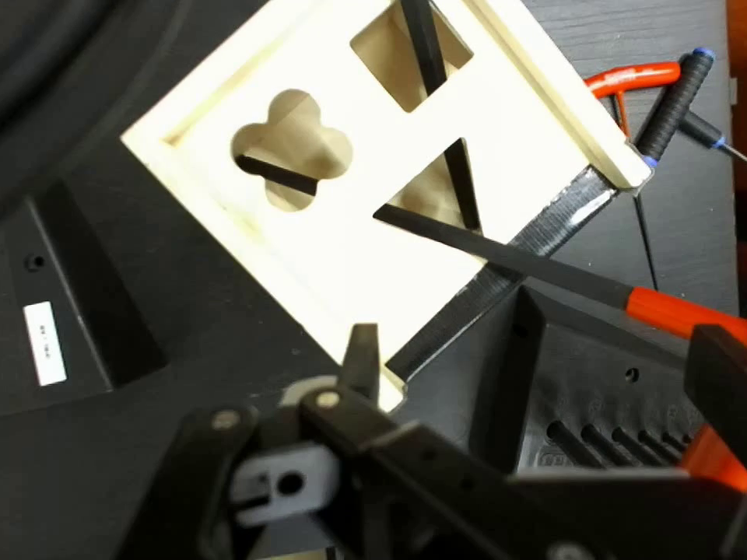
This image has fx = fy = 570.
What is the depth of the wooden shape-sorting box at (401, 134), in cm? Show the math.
Actual span ≈ 13.7 cm
Edge pixels: (239, 261), (539, 27)
Apparent span = √((539 - 239)² + (261 - 27)²) = 380 px
Depth = focal length × actual span / apparent span = 570 × 13.7 / 380 = 20.6 cm
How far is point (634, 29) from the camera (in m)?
0.351
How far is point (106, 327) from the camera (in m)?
0.308
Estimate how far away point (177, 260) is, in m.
0.337
